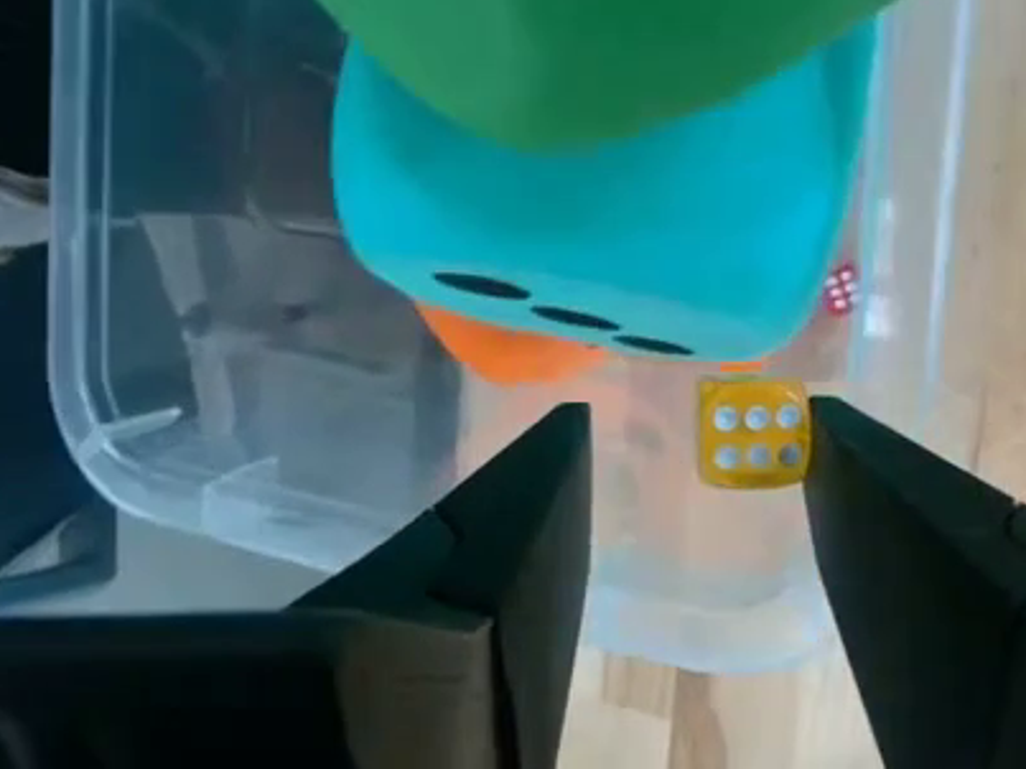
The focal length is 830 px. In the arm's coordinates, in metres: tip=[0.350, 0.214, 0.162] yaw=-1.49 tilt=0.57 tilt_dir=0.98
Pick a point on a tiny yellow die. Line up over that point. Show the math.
Tiny yellow die: at (754, 408)
Going straight down, the gripper lands at: (713, 447)
Gap right in the image ≈ 0.005 m
Gap up in the image ≈ 0.006 m
Image right, in the arm's axes = (cos(yaw), sin(yaw)) = (cos(-1.49), sin(-1.49)) = (0.081, -0.997)
Image up, in the arm's axes = (-sin(yaw), cos(yaw)) = (0.997, 0.081)
Move = gap right * image right + gap up * image up = 0.005 * (0.081, -0.997) + 0.006 * (0.997, 0.081) = (0.006, -0.004) m
New position = tip + move = (0.350, 0.214) + (0.006, -0.004) = (0.356, 0.210) m
Length of the move = sqrt(0.006^2 + (-0.004)^2) = 0.007 m
Already lined up (within 0.02 m)? 0.007 < 0.02, so yes
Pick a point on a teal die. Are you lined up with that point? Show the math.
Teal die: at (642, 245)
Going straight down, the gripper lands at: (713, 447)
Gap right in the image ≈ -0.014 m
Gap up in the image ≈ 0.027 m
Image right, in the arm's axes = (cos(yaw), sin(yaw)) = (cos(-1.49), sin(-1.49)) = (0.081, -0.997)
Image up, in the arm's axes = (-sin(yaw), cos(yaw)) = (0.997, 0.081)
Move = gap right * image right + gap up * image up = -0.014 * (0.081, -0.997) + 0.027 * (0.997, 0.081) = (0.026, 0.016) m
New position = tip + move = (0.350, 0.214) + (0.026, 0.016) = (0.376, 0.230) m
Length of the move = sqrt(0.026^2 + 0.016^2) = 0.031 m
Lined up (within 0.02 m)? 0.031 >= 0.02, so no
